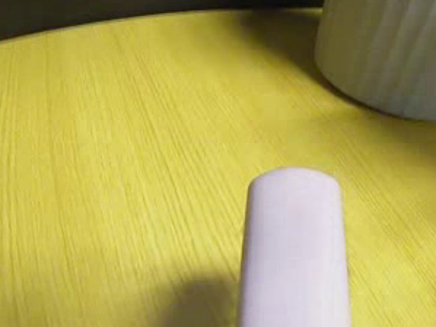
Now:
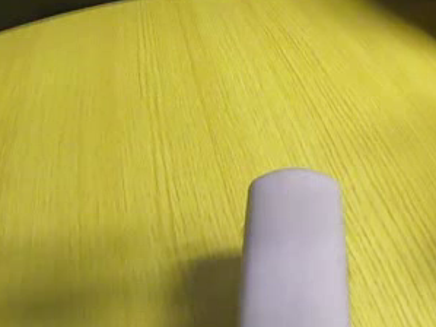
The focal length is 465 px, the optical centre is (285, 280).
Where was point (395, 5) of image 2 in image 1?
[264, 34]
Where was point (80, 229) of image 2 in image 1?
out of view
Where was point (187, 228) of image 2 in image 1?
[31, 288]
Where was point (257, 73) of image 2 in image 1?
[111, 118]
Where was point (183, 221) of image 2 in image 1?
[28, 281]
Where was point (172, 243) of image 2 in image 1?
[18, 304]
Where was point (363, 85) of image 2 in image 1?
[217, 125]
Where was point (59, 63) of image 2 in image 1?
out of view
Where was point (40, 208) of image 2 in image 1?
out of view
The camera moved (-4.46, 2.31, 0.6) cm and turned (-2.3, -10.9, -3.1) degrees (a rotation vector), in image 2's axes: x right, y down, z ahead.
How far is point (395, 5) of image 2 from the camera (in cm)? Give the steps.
Match in image 1: (264, 34)
Lens distortion: too large to triangulate
Estimated depth ≈ 44.8 cm
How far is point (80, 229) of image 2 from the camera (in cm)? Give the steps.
Match in image 1: out of view, so can't triangulate
Estimated depth ≈ 26.8 cm
